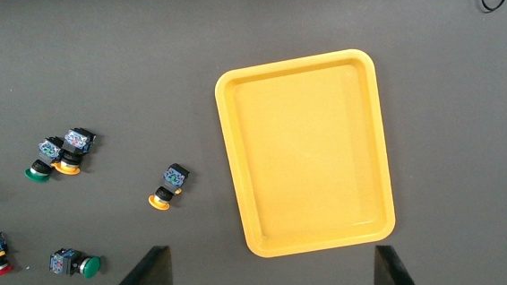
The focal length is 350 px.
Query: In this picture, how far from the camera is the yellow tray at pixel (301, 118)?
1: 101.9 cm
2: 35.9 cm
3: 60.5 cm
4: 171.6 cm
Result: 3
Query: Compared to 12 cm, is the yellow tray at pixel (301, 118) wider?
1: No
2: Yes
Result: 2
